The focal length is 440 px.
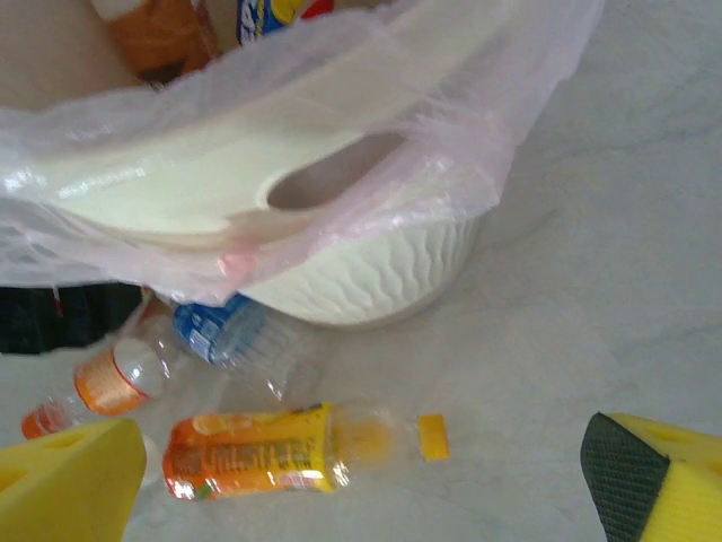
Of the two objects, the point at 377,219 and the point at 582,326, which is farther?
the point at 582,326

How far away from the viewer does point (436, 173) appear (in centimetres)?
11.3

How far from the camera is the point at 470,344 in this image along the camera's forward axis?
0.36 metres

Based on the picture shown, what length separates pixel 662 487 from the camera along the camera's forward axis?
0.232ft

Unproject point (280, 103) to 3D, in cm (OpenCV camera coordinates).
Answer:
(-1.5, -3.3, 8.7)

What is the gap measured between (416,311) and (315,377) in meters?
0.10

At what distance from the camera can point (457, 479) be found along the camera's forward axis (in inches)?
12.92

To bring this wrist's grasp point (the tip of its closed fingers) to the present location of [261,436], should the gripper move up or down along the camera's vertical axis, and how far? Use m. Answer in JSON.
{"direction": "down", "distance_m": 0.080}

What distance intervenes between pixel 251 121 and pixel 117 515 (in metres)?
0.08

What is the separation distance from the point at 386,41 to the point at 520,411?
313 mm

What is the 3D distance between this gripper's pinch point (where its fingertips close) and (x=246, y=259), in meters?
0.07

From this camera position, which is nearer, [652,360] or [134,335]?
[652,360]

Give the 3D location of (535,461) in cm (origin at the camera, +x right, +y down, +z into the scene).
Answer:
(13.1, 13.8, 32.1)

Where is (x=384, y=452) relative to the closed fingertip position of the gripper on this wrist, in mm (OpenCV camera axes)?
(21, 104, 251)

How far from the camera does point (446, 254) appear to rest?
264mm

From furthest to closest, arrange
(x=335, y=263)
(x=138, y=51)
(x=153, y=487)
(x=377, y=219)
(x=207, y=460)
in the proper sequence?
(x=153, y=487) → (x=207, y=460) → (x=138, y=51) → (x=335, y=263) → (x=377, y=219)

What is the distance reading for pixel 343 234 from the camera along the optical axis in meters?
0.13

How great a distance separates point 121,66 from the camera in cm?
26.1

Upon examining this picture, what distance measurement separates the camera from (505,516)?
12.37 inches

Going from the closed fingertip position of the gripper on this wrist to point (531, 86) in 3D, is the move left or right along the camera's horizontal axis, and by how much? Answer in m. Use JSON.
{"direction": "right", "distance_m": 0.039}

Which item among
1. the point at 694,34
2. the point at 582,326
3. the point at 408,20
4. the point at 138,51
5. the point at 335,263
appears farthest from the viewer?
the point at 694,34

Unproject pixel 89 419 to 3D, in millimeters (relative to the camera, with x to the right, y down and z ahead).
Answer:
(-234, 129, 386)

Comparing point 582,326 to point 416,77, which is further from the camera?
point 582,326

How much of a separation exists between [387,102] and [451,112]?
0.051ft

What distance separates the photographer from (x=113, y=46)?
0.827 ft

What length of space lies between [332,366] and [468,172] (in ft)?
0.94

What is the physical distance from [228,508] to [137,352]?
0.479 ft
